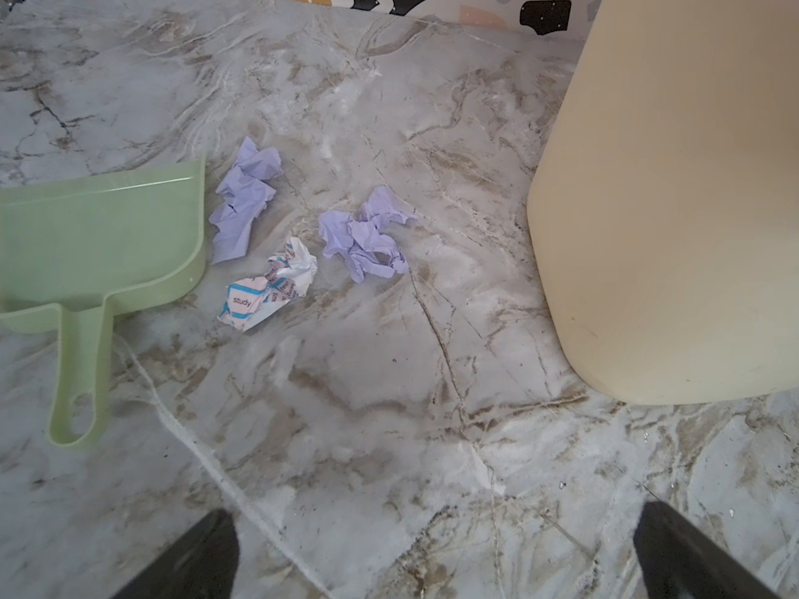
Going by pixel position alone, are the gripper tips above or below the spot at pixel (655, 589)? above
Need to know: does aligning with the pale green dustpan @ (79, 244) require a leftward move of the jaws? yes
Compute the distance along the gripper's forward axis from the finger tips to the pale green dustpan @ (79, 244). 18.4 cm
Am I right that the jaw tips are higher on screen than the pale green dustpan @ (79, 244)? no
